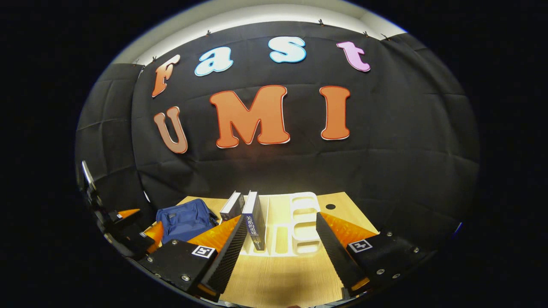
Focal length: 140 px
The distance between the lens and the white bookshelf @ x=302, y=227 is 35 centimeters.
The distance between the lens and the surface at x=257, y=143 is 64 centimeters.
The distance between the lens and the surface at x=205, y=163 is 69 centimeters.
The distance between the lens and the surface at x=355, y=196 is 77 centimeters.
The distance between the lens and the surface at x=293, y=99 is 57 centimeters.
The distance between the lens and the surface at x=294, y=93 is 56 centimeters.
